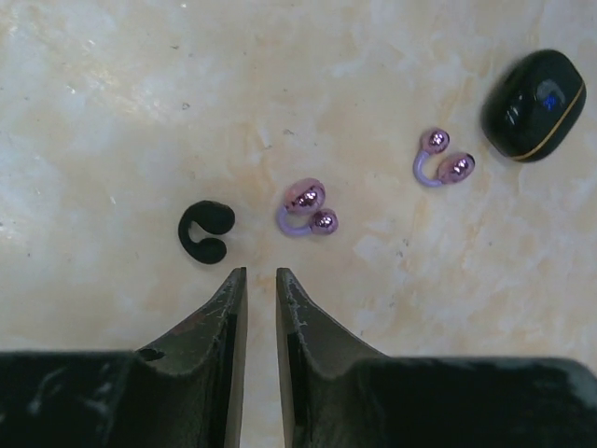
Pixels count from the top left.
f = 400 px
depth at the spot at (488, 82) - 217 millimeters
the spot at (591, 338) depth estimate - 290 millimeters
distant one of the spot at (437, 166), the spot at (19, 97) - the spot at (437, 166)
the spot at (385, 63) depth estimate - 193 millimeters
farthest of the spot at (19, 291) and the spot at (587, 192) - the spot at (587, 192)
d(the spot at (587, 192), the spot at (437, 166)) - 118 millimeters
